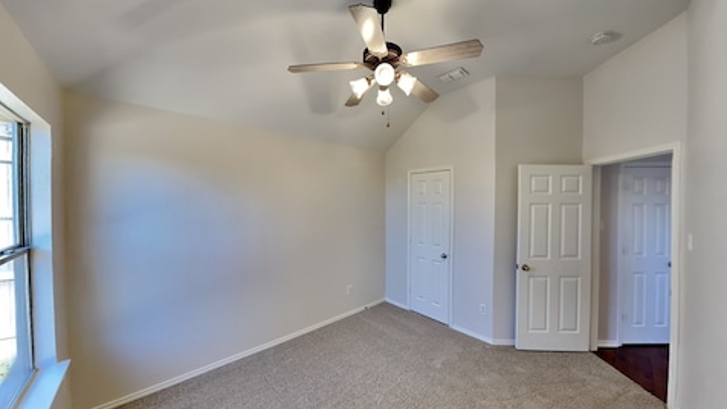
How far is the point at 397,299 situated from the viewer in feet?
14.9

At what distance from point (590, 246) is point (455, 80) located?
85.8 inches

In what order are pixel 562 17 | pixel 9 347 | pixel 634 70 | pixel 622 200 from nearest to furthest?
1. pixel 9 347
2. pixel 562 17
3. pixel 634 70
4. pixel 622 200

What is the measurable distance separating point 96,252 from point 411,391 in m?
2.63

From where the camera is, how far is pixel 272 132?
338cm

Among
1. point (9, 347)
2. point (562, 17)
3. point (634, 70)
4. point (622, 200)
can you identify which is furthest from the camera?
point (622, 200)

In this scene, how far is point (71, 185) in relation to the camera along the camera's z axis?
7.29 ft

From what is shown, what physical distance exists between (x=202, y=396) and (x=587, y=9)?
4.02 metres

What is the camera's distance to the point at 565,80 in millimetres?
3249

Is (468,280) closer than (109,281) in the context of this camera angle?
No

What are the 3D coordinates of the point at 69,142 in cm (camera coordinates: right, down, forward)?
(-205, -43, 223)

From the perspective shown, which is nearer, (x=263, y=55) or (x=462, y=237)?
(x=263, y=55)

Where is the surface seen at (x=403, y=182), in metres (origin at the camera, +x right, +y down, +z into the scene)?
(0.58, -0.31, 4.48)

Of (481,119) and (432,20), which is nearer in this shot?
(432,20)

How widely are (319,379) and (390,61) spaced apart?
8.48 ft

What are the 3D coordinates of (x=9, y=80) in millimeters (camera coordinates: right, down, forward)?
(-1612, -566, 1467)

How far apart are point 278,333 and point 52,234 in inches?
85.3

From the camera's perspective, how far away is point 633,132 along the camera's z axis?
105 inches

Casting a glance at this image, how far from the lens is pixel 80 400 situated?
2.24 metres

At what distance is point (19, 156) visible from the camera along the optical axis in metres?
1.88

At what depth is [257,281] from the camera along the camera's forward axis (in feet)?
10.8

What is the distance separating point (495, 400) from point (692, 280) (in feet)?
5.07

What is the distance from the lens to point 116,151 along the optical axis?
2.41 metres
